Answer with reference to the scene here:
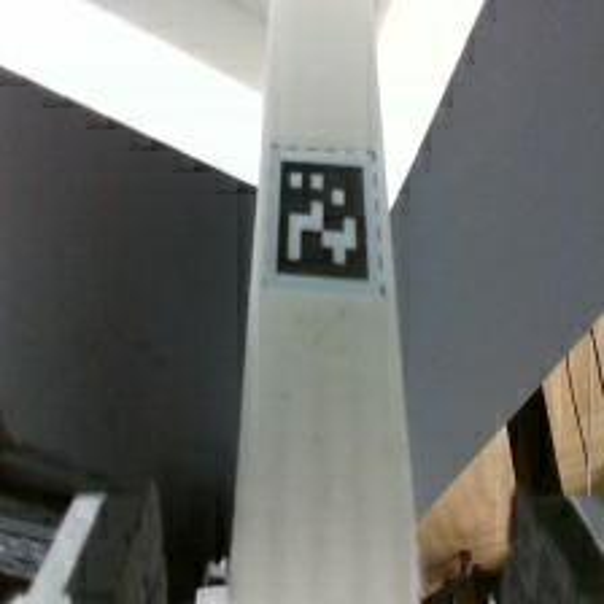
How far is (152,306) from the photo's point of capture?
26.2 centimetres

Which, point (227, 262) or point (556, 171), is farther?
point (227, 262)

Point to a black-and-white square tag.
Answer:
(322, 217)

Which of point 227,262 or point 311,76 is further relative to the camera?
point 227,262

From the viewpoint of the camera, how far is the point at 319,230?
91 mm

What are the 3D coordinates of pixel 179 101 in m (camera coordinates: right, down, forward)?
(-0.045, -0.039, 0.150)

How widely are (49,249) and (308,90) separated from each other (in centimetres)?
19.7

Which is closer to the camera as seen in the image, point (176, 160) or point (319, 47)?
point (319, 47)

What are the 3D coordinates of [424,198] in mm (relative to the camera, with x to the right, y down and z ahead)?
(60, -28, 215)

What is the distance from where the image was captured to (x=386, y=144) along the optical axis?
0.531 ft

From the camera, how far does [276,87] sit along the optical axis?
0.347 ft

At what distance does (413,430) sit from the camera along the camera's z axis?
1.081 ft

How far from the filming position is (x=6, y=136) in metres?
0.202

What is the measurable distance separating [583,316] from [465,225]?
9.6 cm

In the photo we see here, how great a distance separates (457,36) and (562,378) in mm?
1682

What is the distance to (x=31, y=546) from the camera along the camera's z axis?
1.371ft

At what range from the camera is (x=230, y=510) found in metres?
0.413

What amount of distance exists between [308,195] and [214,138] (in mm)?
76
